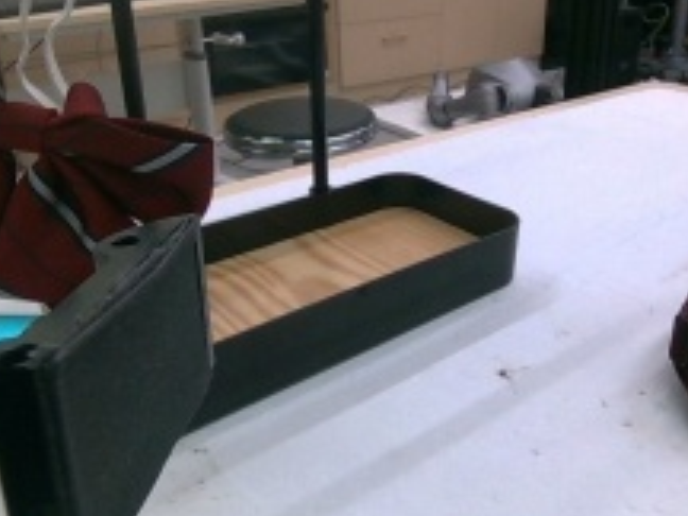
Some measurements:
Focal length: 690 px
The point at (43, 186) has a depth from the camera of 0.8 feet.
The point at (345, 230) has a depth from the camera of 1.2 feet.
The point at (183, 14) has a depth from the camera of 4.8 feet.
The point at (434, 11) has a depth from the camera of 10.1 feet.
